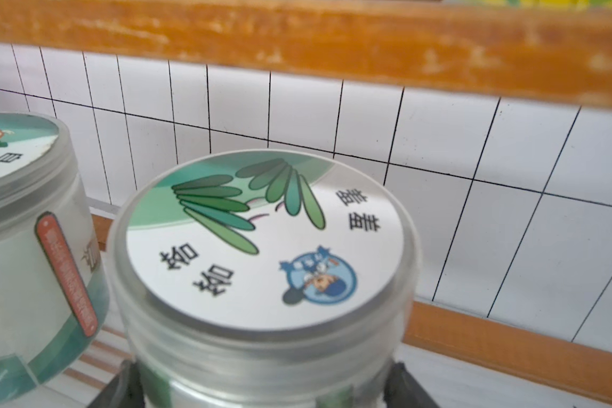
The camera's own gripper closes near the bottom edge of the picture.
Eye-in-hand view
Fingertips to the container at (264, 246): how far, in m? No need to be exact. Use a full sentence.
Measured from the fingertips, the container at (264, 246) is 0.04 m away.

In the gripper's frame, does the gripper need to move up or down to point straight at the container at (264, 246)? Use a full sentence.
In the gripper frame, the vertical direction toward the container at (264, 246) is up.

